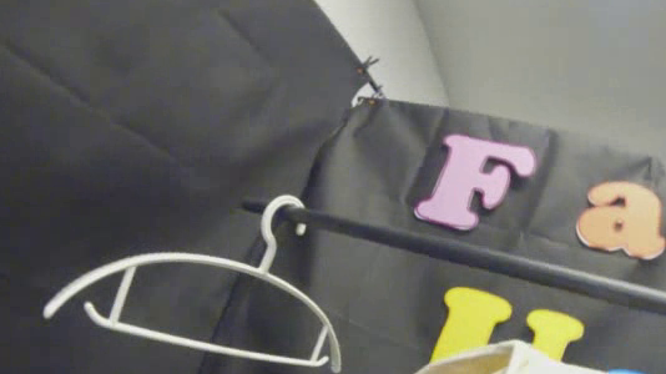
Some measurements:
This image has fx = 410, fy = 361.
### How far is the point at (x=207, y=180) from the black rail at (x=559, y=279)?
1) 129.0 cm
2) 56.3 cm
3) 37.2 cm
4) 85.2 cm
4

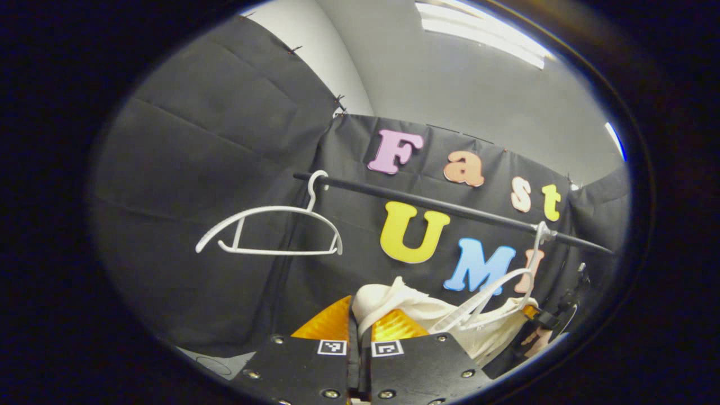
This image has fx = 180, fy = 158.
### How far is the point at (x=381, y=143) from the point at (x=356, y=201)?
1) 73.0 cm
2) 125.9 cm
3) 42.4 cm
3

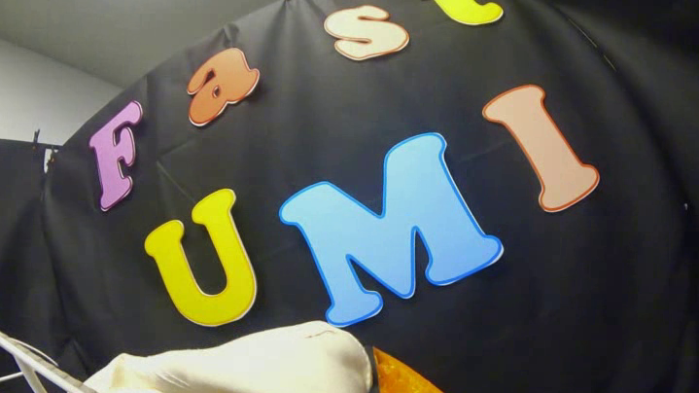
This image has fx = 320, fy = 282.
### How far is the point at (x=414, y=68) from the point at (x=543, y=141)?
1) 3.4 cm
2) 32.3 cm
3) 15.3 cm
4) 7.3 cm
2

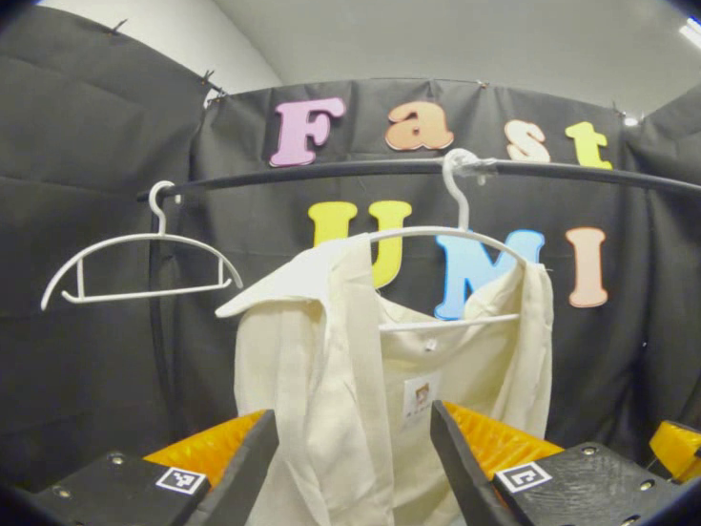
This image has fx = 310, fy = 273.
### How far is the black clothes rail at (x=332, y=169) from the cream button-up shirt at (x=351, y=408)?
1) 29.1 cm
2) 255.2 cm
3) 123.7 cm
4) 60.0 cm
1

